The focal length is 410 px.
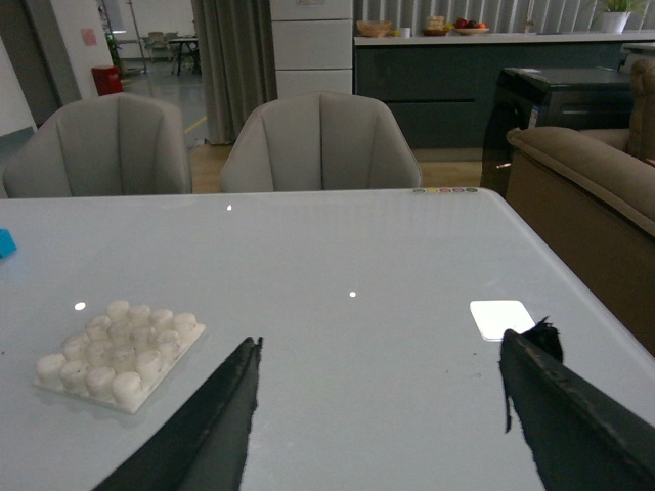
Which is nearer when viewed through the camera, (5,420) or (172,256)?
(5,420)

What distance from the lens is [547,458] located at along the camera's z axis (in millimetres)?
81

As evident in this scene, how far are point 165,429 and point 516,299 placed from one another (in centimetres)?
55.3

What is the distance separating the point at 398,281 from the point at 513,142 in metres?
1.270

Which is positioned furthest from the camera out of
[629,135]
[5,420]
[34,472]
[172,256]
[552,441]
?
[629,135]

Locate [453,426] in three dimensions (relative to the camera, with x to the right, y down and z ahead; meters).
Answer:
(0.118, 0.165, 0.380)

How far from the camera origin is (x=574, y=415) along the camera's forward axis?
0.071 metres

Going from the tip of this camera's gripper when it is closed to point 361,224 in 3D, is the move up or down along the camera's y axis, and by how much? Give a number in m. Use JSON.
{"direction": "up", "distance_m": 0.070}

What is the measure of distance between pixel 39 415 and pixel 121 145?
81.9 cm

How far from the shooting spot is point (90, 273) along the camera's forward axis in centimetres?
62.6

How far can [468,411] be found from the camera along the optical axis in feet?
1.289

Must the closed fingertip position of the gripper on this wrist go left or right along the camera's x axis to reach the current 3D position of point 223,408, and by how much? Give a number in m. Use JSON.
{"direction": "left", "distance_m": 0.027}

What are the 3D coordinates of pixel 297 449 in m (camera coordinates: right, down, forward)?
(-0.028, 0.179, 0.363)

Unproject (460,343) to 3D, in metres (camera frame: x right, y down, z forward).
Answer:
(0.154, 0.109, 0.475)

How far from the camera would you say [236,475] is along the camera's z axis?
8.4 centimetres

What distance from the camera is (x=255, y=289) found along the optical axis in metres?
0.578

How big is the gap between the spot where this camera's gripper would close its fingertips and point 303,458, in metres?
0.303

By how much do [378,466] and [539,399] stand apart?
31.0cm

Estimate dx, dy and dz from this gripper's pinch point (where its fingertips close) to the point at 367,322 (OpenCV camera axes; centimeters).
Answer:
(4.1, 6.8, 41.0)

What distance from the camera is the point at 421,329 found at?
0.497 meters

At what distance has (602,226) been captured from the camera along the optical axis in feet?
3.645

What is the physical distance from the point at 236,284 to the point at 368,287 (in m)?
0.190

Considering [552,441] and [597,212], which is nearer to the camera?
[552,441]

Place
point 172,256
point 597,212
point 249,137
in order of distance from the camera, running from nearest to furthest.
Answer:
point 172,256
point 249,137
point 597,212

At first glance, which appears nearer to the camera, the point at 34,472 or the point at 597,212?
the point at 34,472

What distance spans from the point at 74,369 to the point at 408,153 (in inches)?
30.80

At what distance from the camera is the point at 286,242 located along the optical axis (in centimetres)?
69.6
